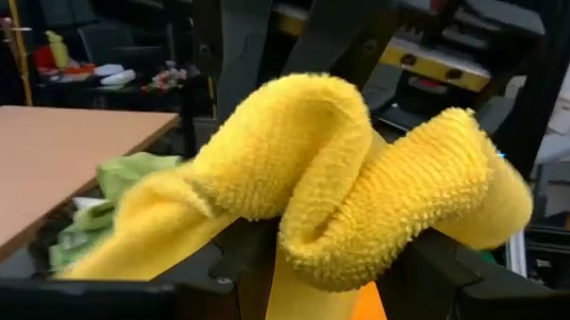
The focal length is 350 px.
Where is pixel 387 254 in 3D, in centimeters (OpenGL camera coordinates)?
(2.3, -2.1, -7.8)

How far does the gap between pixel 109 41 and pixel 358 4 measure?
325.0 centimetres

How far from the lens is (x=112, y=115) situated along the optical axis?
4.019ft

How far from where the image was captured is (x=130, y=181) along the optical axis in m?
0.466

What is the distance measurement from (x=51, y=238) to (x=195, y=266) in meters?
0.593

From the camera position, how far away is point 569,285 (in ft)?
1.991

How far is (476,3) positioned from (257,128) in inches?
4.03

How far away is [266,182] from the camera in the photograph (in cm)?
8.3

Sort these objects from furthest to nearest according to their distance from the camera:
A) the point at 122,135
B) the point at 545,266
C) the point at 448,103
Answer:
the point at 122,135, the point at 545,266, the point at 448,103

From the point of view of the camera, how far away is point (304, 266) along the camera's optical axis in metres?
0.079

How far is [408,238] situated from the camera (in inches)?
2.98

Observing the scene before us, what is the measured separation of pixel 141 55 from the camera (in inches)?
88.98

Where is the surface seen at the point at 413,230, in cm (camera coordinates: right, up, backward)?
(2.8, -1.5, -7.7)

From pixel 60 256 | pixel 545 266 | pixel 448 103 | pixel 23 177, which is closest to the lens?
pixel 448 103

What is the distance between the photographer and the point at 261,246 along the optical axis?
77 millimetres

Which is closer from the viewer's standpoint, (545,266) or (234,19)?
(234,19)

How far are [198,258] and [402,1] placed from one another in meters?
0.103

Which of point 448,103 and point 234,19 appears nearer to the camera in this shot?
point 234,19

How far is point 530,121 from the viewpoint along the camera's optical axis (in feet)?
1.653

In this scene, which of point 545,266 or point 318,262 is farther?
point 545,266

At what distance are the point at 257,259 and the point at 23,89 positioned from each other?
253.5 centimetres

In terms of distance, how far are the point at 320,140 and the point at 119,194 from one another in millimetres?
429

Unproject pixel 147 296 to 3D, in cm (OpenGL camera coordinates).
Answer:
(-1.4, -1.4, -3.5)
